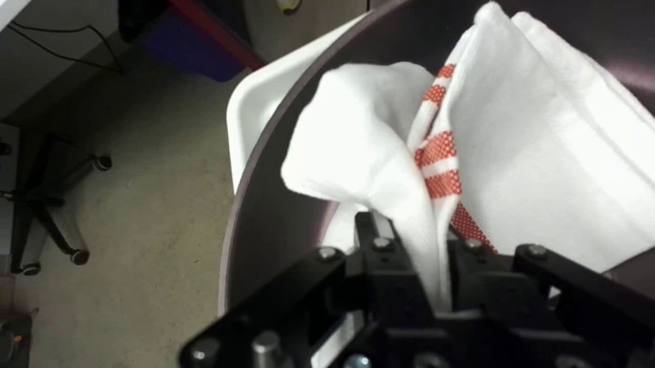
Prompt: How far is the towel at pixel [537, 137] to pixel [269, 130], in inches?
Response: 5.7in

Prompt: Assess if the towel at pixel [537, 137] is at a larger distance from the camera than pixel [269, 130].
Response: no

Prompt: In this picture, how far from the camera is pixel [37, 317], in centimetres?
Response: 176.9cm

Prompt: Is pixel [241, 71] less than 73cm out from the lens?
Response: no

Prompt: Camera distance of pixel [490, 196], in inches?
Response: 7.1in

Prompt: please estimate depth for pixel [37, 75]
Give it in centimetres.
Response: 201.5cm

